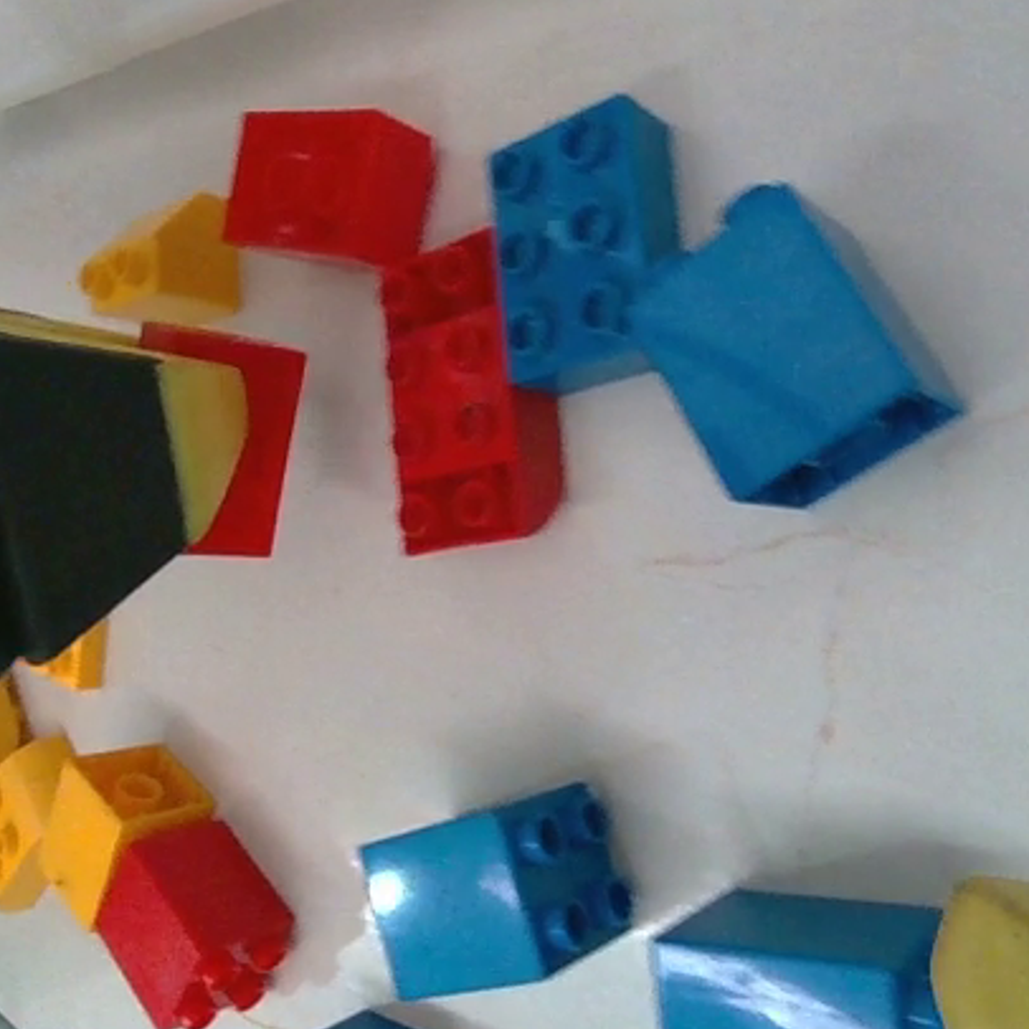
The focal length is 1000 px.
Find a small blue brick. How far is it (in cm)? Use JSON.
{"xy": [495, 895], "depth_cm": 18.3}
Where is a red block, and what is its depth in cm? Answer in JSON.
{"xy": [330, 183], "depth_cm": 22.5}
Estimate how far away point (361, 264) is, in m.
0.23
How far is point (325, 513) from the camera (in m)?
0.26
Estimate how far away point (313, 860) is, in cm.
26.1
